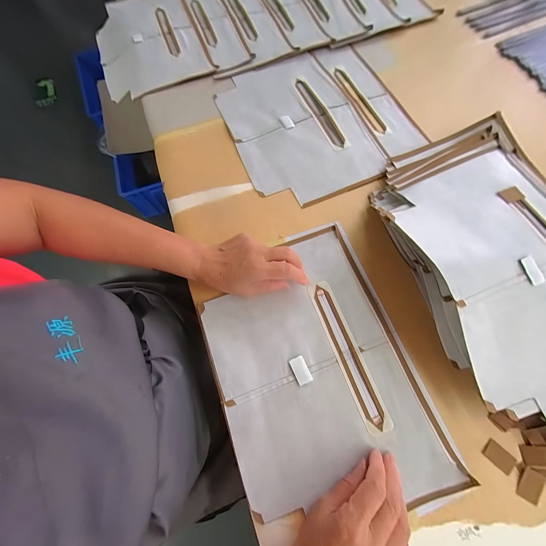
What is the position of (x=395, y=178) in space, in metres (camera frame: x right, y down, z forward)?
(0.195, -0.151, 0.386)

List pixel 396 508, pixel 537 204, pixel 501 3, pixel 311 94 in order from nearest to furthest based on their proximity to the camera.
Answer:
pixel 396 508
pixel 537 204
pixel 311 94
pixel 501 3

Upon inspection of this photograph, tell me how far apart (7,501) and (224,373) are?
0.644 feet

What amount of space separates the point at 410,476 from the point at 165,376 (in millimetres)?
309

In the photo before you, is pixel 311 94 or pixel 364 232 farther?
pixel 311 94

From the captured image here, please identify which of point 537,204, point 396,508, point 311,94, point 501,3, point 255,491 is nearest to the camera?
point 396,508

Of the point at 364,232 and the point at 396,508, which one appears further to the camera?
the point at 364,232

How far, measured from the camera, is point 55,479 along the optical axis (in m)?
0.15

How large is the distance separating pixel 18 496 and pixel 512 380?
432mm

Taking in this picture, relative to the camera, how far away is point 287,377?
313 millimetres

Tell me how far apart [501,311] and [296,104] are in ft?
1.49

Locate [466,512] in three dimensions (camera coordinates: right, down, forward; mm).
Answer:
(214, 264, 266)

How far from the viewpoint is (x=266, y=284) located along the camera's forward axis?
334 mm

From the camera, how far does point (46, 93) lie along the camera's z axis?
1454mm

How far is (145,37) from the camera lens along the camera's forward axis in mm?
532

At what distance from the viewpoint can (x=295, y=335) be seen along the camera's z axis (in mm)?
329

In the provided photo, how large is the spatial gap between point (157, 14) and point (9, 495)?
826mm

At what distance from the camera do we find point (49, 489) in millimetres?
150

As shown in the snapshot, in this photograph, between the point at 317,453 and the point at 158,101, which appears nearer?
the point at 317,453

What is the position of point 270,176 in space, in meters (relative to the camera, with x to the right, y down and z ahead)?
(-0.004, -0.165, 0.411)

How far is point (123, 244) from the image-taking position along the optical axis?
0.30 meters

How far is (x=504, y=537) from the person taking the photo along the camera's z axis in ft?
0.84

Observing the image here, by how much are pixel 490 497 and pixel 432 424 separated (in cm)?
8.6
